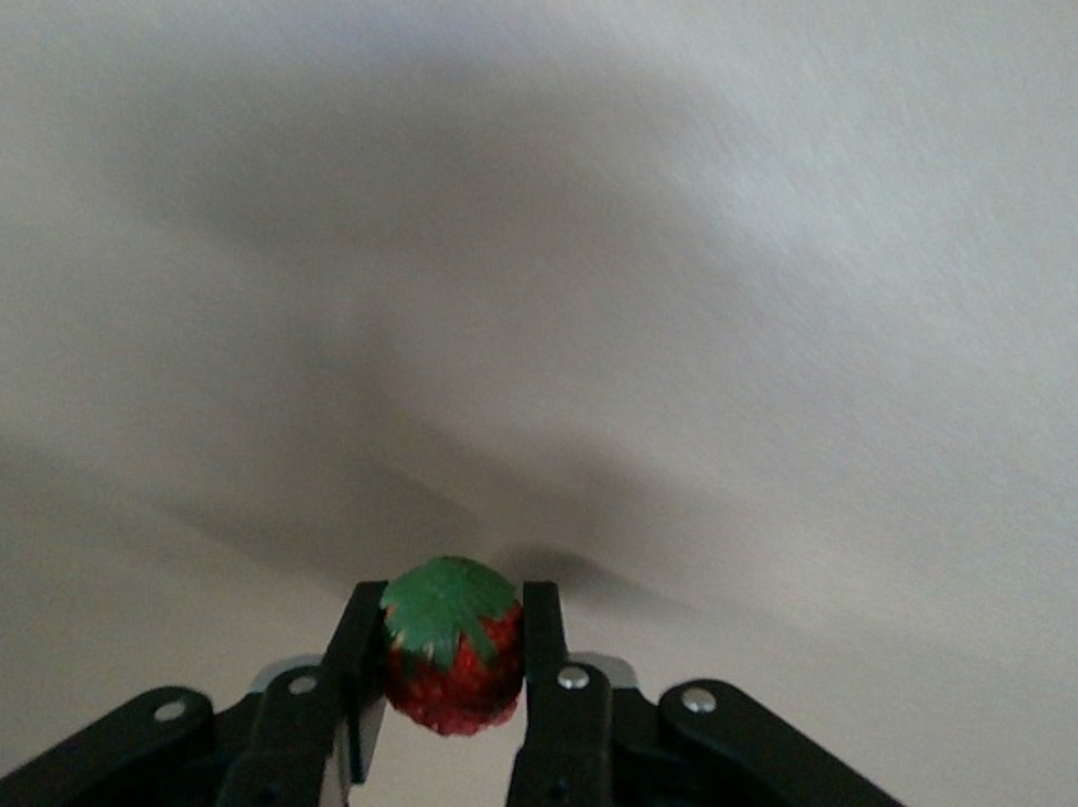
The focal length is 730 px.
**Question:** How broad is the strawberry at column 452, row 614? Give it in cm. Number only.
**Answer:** 2.5

